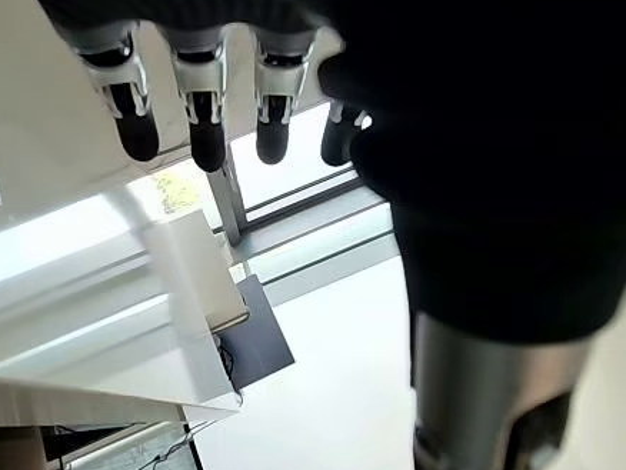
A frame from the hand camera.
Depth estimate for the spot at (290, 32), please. About 8.9 centimeters.
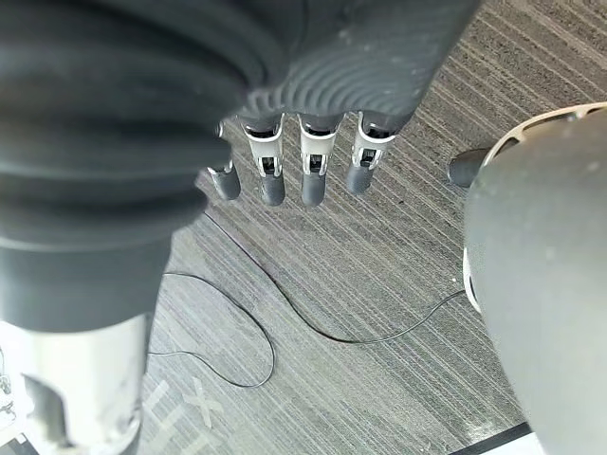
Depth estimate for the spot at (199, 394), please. About 104.1 centimeters.
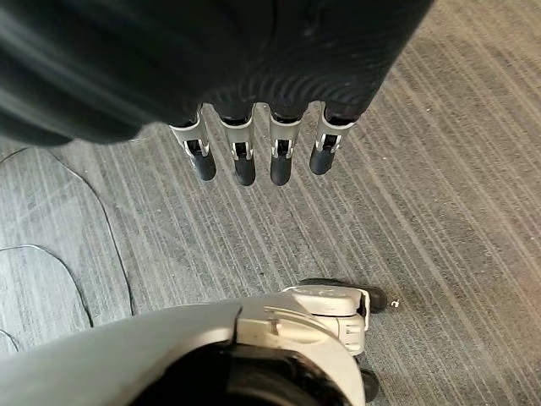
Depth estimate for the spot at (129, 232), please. About 71.2 centimeters.
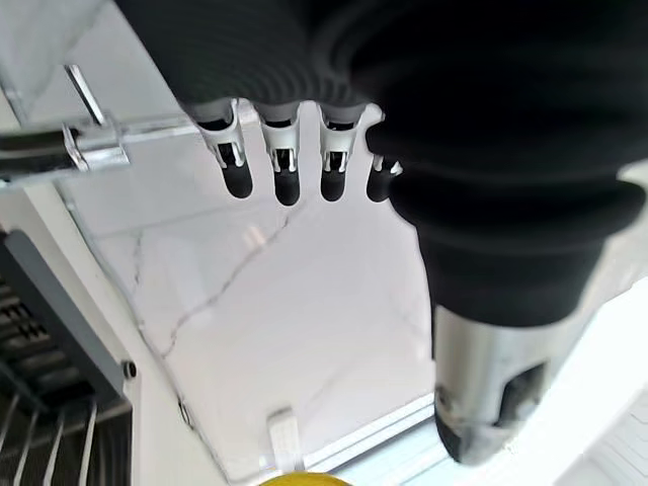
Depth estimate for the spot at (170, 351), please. About 58.1 centimeters.
